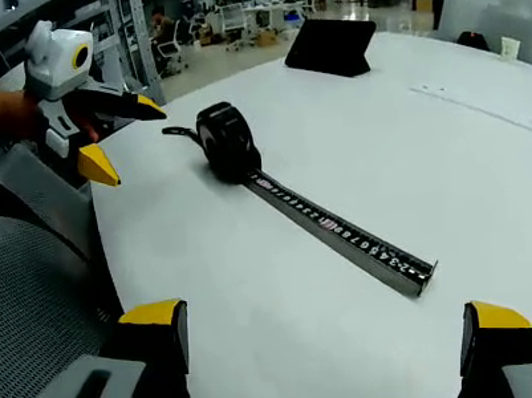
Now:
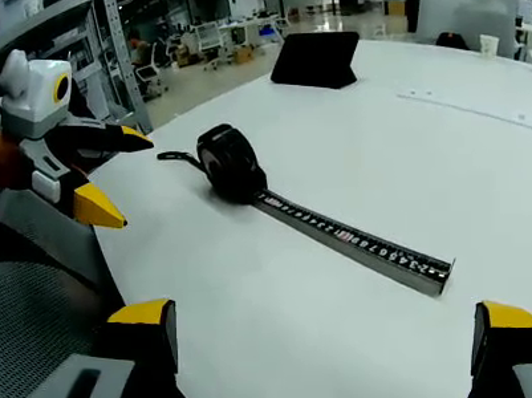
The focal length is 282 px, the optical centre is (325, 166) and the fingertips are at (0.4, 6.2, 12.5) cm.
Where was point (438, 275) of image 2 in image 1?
[418, 276]
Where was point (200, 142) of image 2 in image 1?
[200, 118]
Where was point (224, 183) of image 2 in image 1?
[218, 160]
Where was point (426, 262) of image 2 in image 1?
[407, 260]
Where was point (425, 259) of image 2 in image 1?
[407, 257]
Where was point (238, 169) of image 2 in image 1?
[232, 147]
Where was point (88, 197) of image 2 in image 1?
[91, 156]
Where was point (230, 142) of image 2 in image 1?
[226, 120]
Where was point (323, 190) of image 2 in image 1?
[316, 176]
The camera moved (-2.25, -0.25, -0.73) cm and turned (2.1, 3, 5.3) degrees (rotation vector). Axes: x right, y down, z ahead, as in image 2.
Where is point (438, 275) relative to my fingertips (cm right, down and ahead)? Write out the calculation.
Match in image 1: (418, 276)
Lens distortion: too large to triangulate
Depth: about 20.3 cm
Right of the camera: about 9.2 cm
Down from the camera: about 8.8 cm
From the fingertips = (right, down, depth) - fingertips = (9.2, 8.8, 20.3) - (0.4, 6.2, 12.5) = (8.8, 2.6, 7.8) cm
Between the fingers? no
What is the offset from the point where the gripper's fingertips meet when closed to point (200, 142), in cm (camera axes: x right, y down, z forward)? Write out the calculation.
Match in image 1: (200, 118)
Lens distortion: too large to triangulate
Depth: about 31.7 cm
Right of the camera: about -15.1 cm
Down from the camera: about -2.9 cm
From the fingertips = (right, down, depth) - fingertips = (-15.1, -2.9, 31.7) - (0.4, 6.2, 12.5) = (-15.5, -9.1, 19.2) cm
Between the fingers? no
